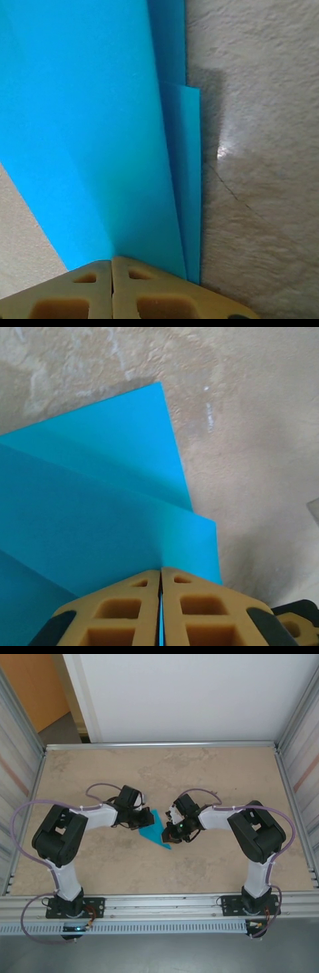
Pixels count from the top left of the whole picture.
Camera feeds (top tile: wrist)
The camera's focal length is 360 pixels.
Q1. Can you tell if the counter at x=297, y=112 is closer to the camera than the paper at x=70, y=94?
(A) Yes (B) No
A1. (A)

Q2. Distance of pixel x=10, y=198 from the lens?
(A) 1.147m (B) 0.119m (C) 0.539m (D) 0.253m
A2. (B)

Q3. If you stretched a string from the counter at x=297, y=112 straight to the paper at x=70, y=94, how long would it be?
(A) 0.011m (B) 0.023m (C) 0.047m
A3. (C)

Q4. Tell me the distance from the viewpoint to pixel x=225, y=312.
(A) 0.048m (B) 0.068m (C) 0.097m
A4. (B)

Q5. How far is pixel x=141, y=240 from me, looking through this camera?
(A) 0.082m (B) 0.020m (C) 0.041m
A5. (A)

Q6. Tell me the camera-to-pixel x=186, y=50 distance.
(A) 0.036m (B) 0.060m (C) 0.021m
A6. (B)

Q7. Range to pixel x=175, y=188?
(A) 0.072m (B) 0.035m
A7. (A)

